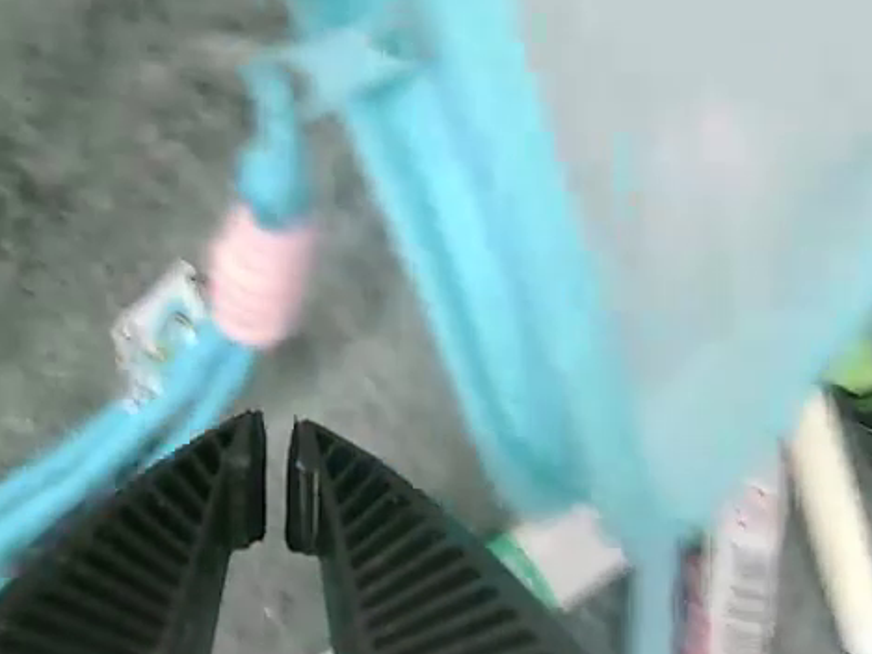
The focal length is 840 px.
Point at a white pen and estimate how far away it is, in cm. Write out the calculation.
Pixel: (845, 534)
Edge pixels: (810, 542), (869, 525)
Apparent size = sqrt((869 - 810)^2 + (542 - 525)^2) = 61 px
True size: about 1.5 cm
Distance from the camera = focal length * true size / apparent size = 840 * 1.5 / 61 = 20.7 cm
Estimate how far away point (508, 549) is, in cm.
19.1
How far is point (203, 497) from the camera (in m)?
0.114
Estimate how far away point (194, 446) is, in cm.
12.0
